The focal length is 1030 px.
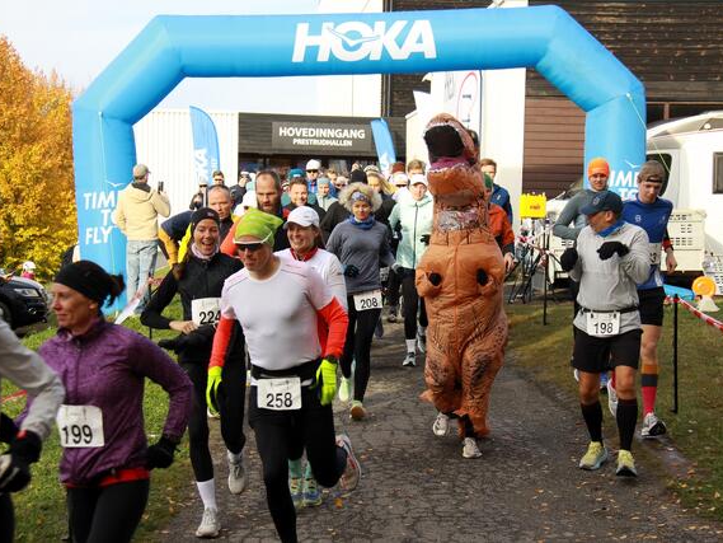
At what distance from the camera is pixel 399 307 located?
15787 millimetres

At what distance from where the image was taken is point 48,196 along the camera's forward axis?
27.5m

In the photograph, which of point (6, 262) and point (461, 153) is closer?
point (461, 153)

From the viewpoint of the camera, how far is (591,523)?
5997mm

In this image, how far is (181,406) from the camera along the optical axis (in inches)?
172

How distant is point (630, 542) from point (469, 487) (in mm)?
1359

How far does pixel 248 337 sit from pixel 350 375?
3829mm

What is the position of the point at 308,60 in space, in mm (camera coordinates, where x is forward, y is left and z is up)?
(13096, 678, 2679)

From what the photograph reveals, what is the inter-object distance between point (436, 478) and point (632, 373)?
1.48 meters

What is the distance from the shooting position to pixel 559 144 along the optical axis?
23.8 metres

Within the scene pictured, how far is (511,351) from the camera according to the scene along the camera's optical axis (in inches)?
483

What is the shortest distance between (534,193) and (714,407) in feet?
50.3

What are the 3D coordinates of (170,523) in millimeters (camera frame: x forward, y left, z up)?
(6123, 1133, -1496)

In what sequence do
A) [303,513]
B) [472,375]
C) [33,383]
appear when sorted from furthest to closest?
1. [472,375]
2. [303,513]
3. [33,383]

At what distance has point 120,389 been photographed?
4.15m

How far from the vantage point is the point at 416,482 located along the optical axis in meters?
6.89

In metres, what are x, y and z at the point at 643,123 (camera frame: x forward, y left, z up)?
(12.67, -3.46, 1.81)

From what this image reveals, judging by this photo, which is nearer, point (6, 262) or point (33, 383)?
point (33, 383)

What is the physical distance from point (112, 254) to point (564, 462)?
8730 millimetres

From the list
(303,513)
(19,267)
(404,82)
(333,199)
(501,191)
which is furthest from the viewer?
(404,82)

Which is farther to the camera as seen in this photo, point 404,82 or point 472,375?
point 404,82

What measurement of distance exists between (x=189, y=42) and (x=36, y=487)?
7.41m

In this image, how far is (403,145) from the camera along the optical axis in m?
34.9
